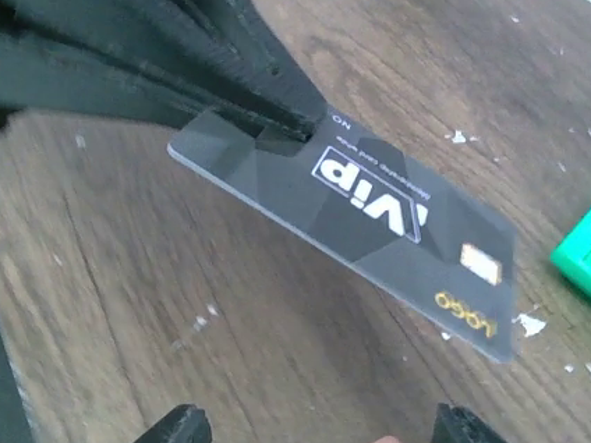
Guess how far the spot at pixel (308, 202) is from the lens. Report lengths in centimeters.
12 centimeters.

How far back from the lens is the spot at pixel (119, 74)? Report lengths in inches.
5 inches.

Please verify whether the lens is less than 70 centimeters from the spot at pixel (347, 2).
Yes.

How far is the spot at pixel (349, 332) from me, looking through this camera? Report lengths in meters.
0.28 meters.

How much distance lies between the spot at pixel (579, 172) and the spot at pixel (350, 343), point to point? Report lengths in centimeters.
26 centimeters.

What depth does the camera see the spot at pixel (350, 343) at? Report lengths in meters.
0.28 meters.

